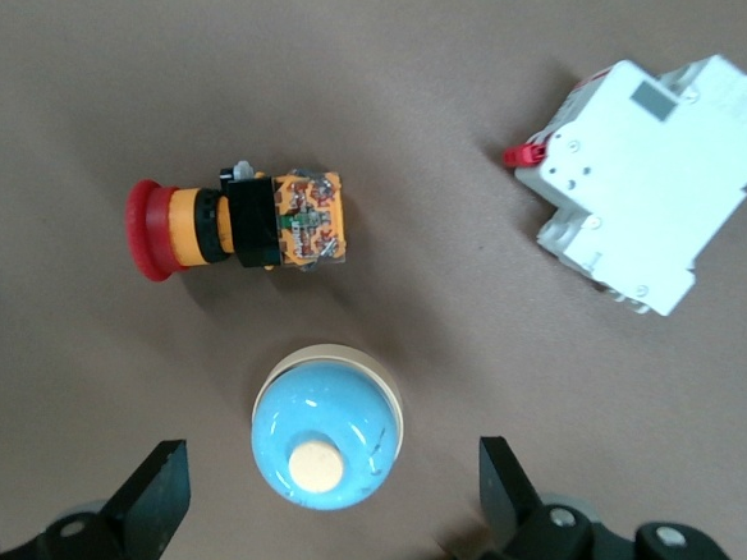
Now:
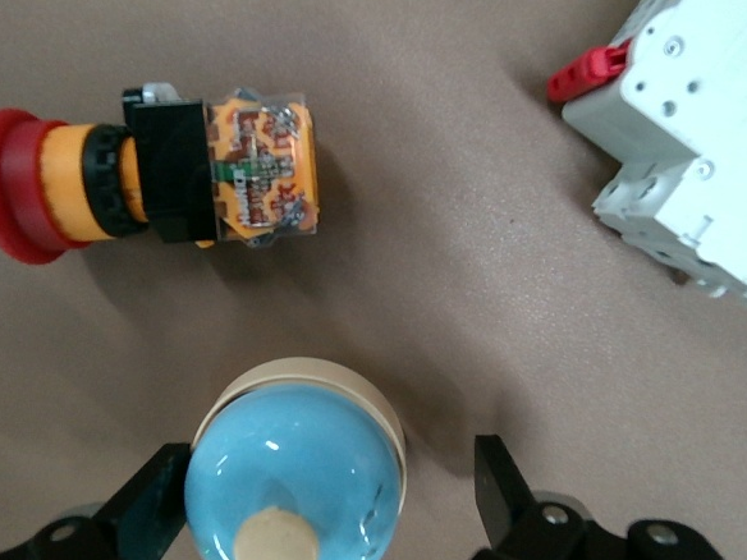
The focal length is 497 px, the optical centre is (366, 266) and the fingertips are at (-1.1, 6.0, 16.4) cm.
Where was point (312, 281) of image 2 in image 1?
[339, 290]
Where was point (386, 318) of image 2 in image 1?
[391, 315]
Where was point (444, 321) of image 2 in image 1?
[432, 317]
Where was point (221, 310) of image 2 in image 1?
[275, 308]
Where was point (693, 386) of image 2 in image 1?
[610, 363]
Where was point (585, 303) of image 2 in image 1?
[533, 305]
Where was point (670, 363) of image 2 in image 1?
[594, 347]
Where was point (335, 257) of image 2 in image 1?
[356, 273]
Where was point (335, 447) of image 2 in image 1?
[353, 404]
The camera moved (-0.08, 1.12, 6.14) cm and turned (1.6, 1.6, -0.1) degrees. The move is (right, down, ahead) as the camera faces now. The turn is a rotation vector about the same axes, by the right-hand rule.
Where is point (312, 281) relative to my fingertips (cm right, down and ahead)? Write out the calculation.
Same point in image 1: (339, 290)
Lens distortion: small
Corrected for the turn = (339, 290) rotated by (-1.6, -1.6, 0.1) degrees = (325, 304)
Shift in y = 304 − 281 = 23 px
Pixels from centre = 304 − 266 = 38 px
Depth = (focal length × move down − pixels from centre × move ahead) / shift = (497 × 1.12 − 38 × 6.14) / 23 = (556.64 − 233.32) / 23 = 323.32 / 23 = 14.1 cm
Right of the camera = (x − centre x) × depth / focal length = (312 − 366) × 14.1 / 497 = -1.5 cm
Down from the camera = (y − centre y) × depth / focal length = (281 − 266) × 14.1 / 497 = 0.4 cm
From the fingertips = (right, down, depth) − fingertips = (-1.5, 0.4, 14.1) − (-1.1, 6.0, 16.4) = (-0.4, -5.6, -2.3) cm
If I closed now, would that point be between the fingertips? no
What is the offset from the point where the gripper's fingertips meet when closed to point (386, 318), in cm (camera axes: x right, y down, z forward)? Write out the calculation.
Same point in image 1: (391, 315)
Lens distortion: small
Corrected for the turn = (391, 315) rotated by (-1.6, -1.6, 0.1) degrees = (377, 329)
Shift in y = 329 − 318 = 11 px
Pixels from centre = 329 − 266 = 63 px
Depth = (focal length × move down − pixels from centre × move ahead) / shift = (497 × 1.12 − 63 × 6.14) / 11 = (556.64 − 386.82) / 11 = 169.82 / 11 = 15.4 cm
Right of the camera = (x − centre x) × depth / focal length = (386 − 366) × 15.4 / 497 = 0.6 cm
Down from the camera = (y − centre y) × depth / focal length = (318 − 266) × 15.4 / 497 = 1.6 cm
From the fingertips = (right, down, depth) − fingertips = (0.6, 1.6, 15.4) − (-1.1, 6.0, 16.4) = (1.7, -4.4, -1.0) cm
If I closed now, would that point be between the fingertips? no
